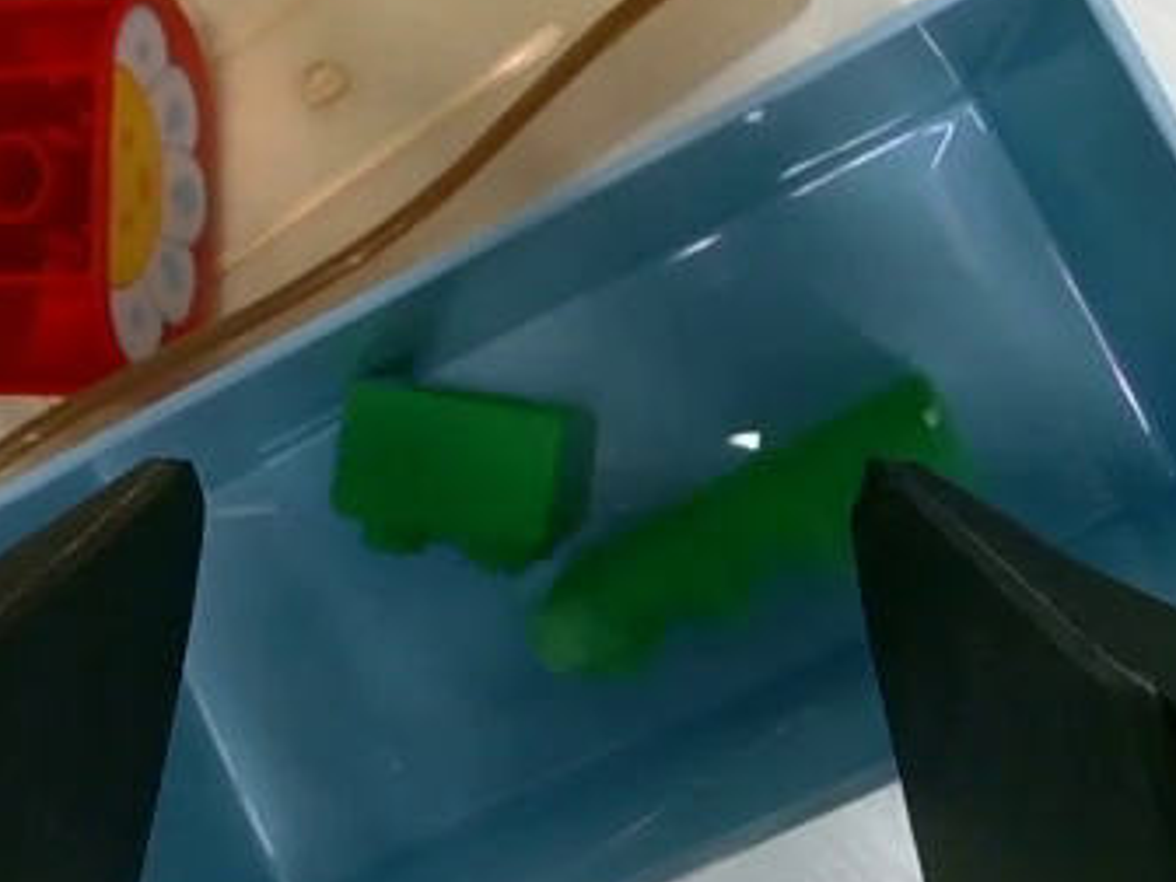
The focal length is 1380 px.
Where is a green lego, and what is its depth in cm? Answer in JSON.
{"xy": [761, 523], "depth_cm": 19.0}
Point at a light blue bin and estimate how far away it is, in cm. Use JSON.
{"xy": [971, 201], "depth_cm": 21.3}
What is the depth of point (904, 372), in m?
0.21
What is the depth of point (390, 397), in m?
0.19
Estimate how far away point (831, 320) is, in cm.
21.7
